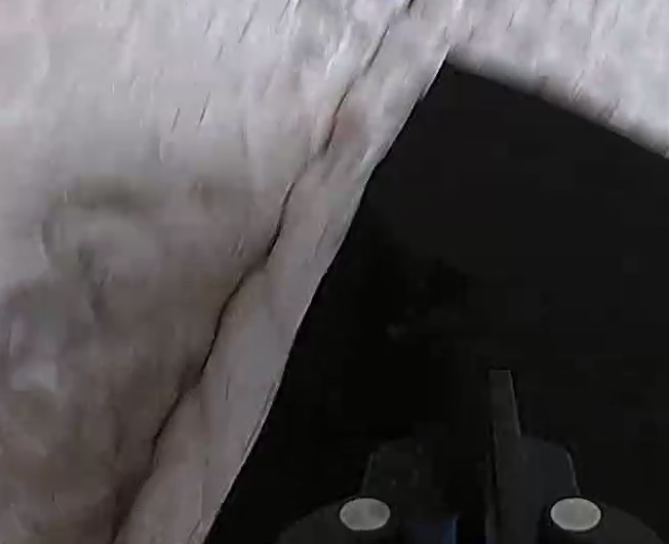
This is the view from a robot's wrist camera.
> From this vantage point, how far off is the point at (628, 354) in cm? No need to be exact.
16 centimetres.
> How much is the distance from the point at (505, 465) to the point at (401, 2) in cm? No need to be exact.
21 centimetres.
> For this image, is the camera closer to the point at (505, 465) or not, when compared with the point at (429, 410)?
Yep.
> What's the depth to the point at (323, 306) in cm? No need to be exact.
15 centimetres.
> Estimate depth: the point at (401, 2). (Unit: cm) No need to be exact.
24 centimetres.
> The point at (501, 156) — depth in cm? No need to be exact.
18 centimetres.
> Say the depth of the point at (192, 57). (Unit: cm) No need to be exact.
18 centimetres.
